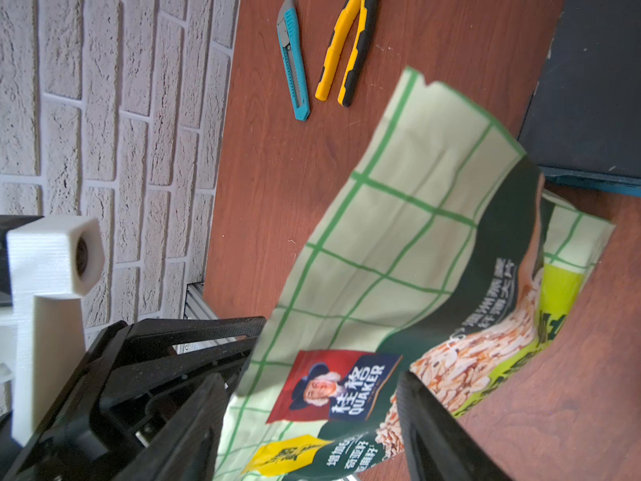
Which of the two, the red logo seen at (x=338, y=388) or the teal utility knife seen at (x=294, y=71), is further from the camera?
teal utility knife
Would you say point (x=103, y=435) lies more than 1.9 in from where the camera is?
Yep
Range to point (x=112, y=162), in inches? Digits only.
18
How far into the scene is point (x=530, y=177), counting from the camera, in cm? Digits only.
9
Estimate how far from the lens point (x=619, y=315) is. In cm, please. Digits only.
18
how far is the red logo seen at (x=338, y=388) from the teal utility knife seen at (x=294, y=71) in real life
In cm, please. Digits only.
38
